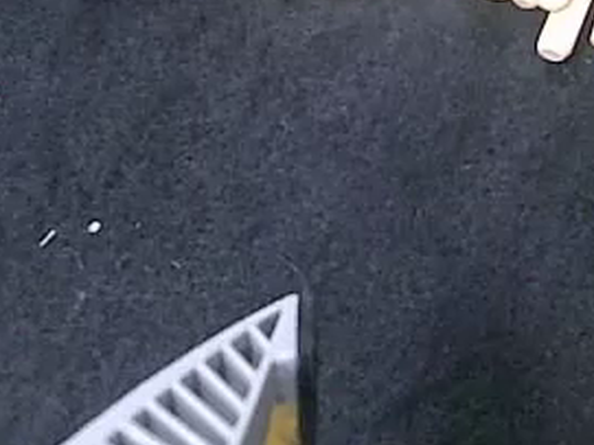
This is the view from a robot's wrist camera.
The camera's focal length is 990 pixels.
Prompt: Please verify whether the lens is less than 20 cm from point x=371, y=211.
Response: yes

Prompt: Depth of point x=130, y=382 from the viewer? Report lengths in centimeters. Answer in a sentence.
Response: Point x=130, y=382 is at a depth of 15.8 cm.

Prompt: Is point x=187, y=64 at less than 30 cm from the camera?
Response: yes

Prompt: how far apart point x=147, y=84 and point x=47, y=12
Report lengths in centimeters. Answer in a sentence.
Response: The straight-line distance between point x=147, y=84 and point x=47, y=12 is 2.4 cm.

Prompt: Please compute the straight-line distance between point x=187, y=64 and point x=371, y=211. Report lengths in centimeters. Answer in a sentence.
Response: In the real scene, point x=187, y=64 and point x=371, y=211 are separated by 4.1 cm, point to point.

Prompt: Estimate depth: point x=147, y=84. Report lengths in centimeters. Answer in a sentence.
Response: Along the camera's viewing axis, point x=147, y=84 is 17.0 cm out.

